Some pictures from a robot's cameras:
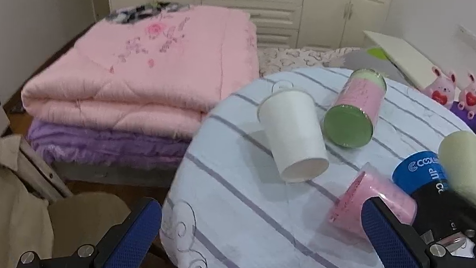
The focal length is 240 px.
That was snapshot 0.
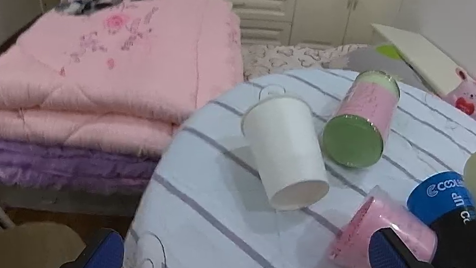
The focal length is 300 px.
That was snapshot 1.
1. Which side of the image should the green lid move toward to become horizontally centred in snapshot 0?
Left
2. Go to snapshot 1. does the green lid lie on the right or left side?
Right
